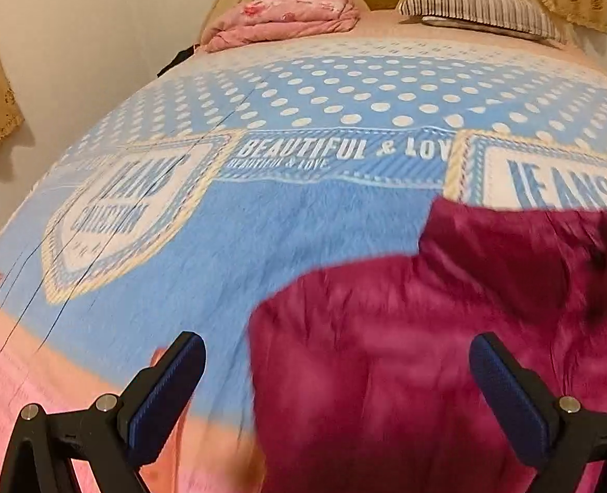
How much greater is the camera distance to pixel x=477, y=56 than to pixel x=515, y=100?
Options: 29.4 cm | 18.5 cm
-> 18.5 cm
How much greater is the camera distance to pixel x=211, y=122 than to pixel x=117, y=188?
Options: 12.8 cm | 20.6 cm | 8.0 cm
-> 8.0 cm
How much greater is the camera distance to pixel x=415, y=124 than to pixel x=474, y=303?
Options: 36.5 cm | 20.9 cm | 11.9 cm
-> 20.9 cm
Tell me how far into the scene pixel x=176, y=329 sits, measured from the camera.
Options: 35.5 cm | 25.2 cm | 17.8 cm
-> 25.2 cm
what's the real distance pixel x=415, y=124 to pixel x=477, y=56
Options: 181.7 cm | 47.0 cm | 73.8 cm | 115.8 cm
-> 47.0 cm
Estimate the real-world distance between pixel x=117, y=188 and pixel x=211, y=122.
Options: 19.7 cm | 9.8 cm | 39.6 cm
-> 19.7 cm
